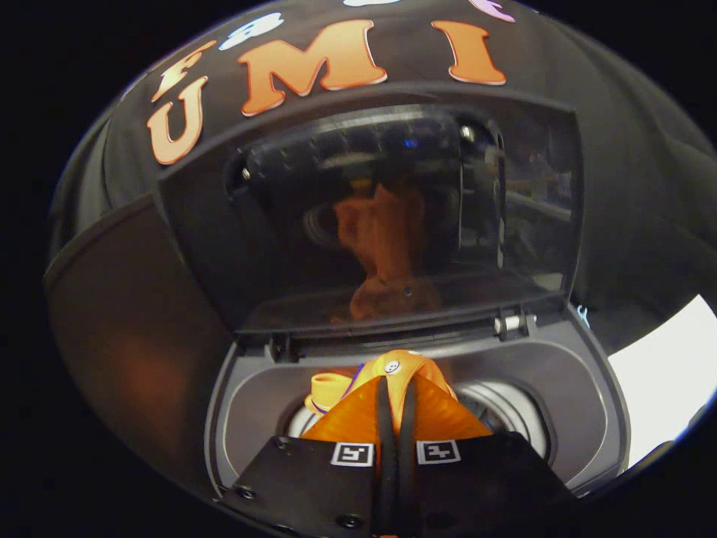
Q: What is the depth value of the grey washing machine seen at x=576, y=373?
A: 12.7 cm
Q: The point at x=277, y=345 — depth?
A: 24.9 cm
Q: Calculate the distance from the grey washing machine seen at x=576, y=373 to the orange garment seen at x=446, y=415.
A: 16.8 cm
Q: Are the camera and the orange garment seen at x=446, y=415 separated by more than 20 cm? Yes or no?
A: no
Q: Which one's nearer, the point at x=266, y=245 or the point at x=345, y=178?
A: the point at x=345, y=178
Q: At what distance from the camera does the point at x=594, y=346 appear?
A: 12.5 cm
